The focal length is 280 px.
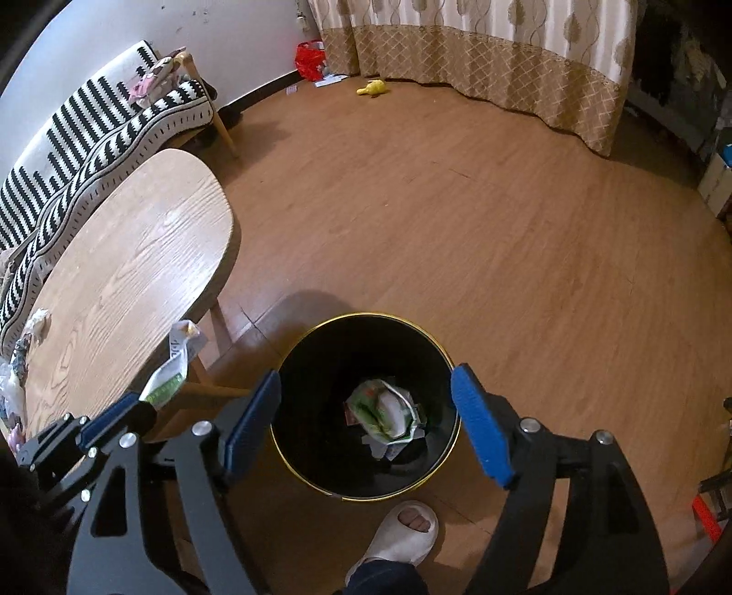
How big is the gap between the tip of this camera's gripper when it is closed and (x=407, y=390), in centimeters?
43.5

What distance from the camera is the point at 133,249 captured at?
252 millimetres

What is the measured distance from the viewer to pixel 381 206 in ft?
2.761

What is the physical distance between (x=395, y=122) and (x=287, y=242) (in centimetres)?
79.5

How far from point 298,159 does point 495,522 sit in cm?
136.5

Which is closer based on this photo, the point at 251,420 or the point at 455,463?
the point at 251,420

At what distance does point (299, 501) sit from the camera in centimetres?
49.1

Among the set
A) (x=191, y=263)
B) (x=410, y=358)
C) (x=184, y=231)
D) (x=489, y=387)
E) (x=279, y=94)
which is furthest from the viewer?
(x=279, y=94)

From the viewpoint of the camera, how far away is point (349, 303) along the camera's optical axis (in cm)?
69.8

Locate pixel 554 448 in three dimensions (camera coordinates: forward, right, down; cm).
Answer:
(5.9, 5.4, 4.3)

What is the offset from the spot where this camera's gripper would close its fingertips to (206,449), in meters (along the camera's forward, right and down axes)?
(-0.062, -0.051, 0.010)

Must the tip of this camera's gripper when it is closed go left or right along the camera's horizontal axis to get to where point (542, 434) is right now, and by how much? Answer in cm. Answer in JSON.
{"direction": "right", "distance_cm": 5.2}

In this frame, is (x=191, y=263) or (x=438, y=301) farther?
(x=438, y=301)

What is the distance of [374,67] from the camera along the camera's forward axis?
141.6cm

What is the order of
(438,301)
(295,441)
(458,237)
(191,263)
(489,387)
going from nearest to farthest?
(191,263), (295,441), (489,387), (438,301), (458,237)

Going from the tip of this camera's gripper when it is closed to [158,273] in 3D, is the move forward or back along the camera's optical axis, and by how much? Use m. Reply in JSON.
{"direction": "forward", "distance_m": 0.093}

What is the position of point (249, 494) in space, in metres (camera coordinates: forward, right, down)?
(0.505, -0.282, 0.460)

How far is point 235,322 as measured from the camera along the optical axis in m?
0.720

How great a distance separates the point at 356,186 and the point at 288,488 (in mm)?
917

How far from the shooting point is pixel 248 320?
0.717 metres

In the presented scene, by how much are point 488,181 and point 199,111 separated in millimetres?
1177

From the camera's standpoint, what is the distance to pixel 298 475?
0.936ft

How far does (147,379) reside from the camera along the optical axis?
18.5 centimetres

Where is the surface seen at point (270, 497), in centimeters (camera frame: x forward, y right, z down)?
(50.0, -22.4, 45.3)

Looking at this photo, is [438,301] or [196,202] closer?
[196,202]

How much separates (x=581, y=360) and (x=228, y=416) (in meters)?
0.734

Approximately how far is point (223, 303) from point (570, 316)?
0.967 m
